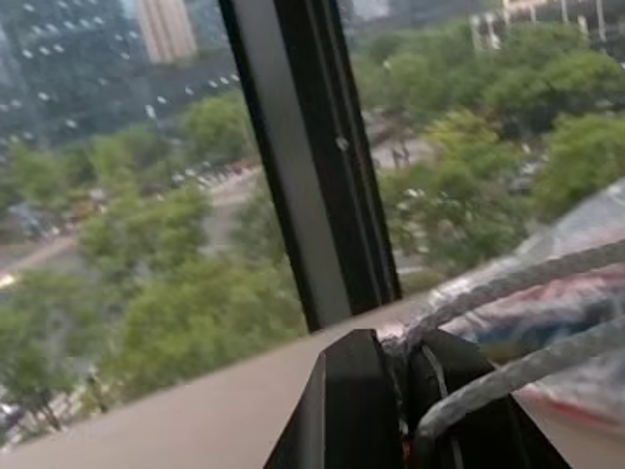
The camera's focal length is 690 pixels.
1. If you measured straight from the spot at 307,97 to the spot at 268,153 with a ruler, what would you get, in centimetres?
10.9 centimetres
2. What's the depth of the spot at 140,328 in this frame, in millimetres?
957 millimetres
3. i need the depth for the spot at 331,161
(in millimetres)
883 millimetres
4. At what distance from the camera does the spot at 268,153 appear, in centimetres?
93.4 centimetres
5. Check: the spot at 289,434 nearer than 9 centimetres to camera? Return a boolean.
true
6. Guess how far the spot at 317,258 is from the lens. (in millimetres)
948 millimetres
